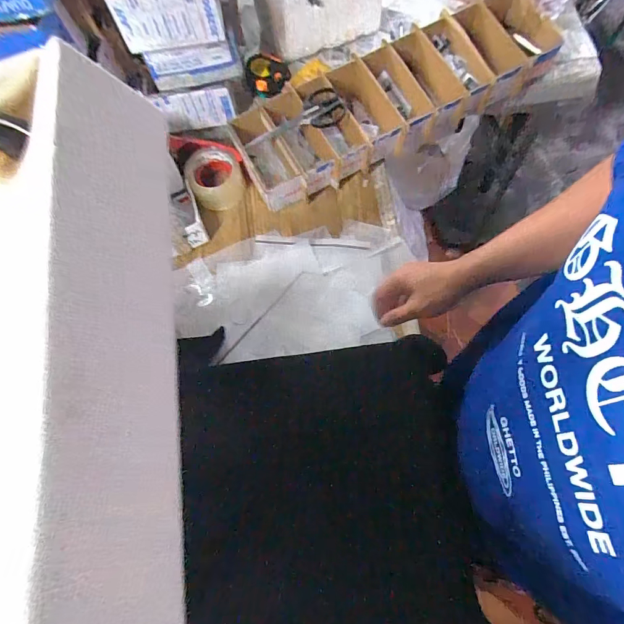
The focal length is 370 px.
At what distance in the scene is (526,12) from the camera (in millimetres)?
802

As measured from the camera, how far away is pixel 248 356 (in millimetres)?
641

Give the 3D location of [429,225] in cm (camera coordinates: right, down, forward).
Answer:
(48.9, -33.7, 156.9)

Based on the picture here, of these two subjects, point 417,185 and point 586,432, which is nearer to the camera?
point 586,432

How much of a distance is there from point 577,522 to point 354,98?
0.79 meters

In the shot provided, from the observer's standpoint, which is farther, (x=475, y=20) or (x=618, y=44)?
(x=618, y=44)

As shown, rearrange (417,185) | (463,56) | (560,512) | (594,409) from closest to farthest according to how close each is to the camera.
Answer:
(594,409) → (560,512) → (463,56) → (417,185)

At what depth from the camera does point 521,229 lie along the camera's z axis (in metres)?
0.41

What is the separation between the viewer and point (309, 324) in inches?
26.27

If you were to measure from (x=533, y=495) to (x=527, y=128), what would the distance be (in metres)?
1.05

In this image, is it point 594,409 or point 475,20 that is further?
point 475,20

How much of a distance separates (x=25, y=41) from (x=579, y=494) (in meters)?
0.84

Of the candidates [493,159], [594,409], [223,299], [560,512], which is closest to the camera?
[594,409]

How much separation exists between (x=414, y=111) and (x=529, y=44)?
29.5 centimetres

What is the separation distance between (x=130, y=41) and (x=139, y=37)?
19 mm

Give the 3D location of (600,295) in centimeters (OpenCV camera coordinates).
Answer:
(16.6, -0.8, 20.8)

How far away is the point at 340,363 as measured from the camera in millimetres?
518

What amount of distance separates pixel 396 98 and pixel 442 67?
0.313 ft

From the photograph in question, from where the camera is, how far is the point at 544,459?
0.827 feet

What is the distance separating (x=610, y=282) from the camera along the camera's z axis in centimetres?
20.3

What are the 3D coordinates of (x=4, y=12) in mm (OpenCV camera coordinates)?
(-394, -377, 563)

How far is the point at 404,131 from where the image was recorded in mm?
726

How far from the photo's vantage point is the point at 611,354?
19.6cm
